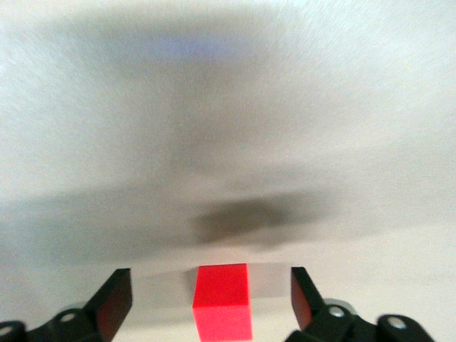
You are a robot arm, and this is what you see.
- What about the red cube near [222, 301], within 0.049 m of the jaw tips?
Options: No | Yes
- Yes
